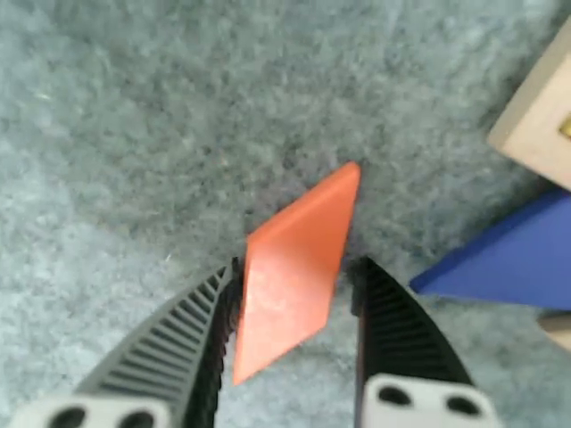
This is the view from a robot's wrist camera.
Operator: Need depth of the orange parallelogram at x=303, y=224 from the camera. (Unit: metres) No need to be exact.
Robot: 0.10 m
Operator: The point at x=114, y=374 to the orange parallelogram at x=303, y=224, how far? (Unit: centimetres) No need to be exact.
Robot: 5 cm
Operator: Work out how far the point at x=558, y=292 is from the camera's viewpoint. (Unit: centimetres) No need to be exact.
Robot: 11 cm
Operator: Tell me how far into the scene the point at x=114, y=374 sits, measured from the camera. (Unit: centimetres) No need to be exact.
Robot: 8 cm
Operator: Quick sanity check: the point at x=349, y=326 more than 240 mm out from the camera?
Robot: no
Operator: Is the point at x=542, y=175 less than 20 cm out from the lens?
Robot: yes
